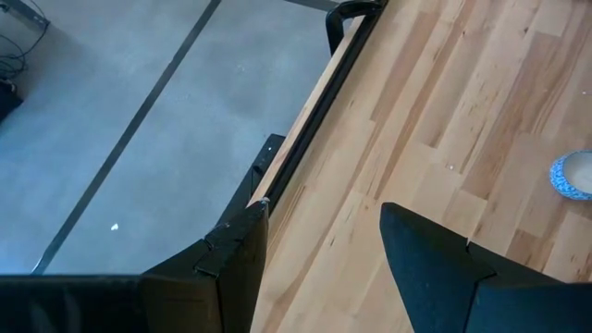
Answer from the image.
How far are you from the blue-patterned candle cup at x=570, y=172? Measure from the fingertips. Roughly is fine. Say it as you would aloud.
Four hundred thirty-four millimetres.
